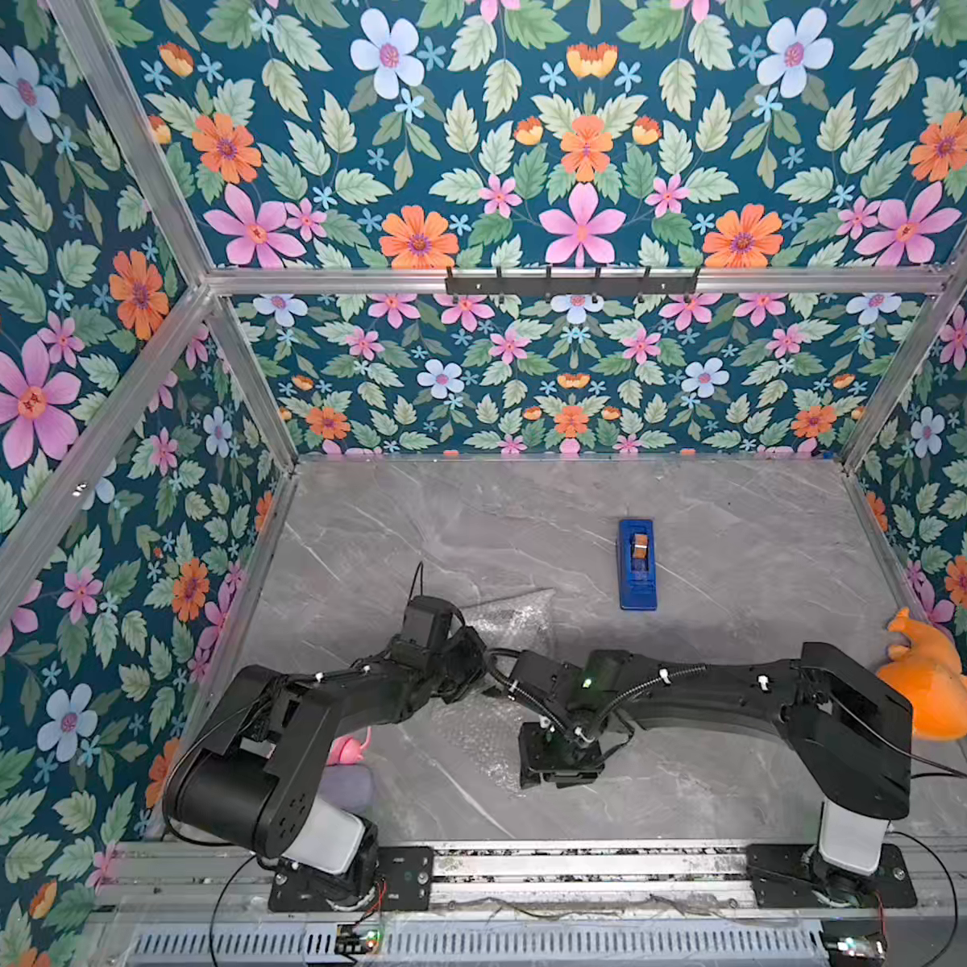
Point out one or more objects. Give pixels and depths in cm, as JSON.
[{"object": "blue tape dispenser", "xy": [636, 537], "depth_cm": 101.1}]
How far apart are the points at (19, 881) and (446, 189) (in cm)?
98.9
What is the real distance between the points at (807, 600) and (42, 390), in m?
1.120
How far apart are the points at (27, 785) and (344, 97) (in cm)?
90.4
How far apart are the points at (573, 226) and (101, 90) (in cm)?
62.6
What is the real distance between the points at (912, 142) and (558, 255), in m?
0.508
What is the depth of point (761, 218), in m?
0.888
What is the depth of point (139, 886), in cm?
76.3
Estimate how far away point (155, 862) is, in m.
0.780
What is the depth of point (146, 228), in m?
0.842
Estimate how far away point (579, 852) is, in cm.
78.4
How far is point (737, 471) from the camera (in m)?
1.231
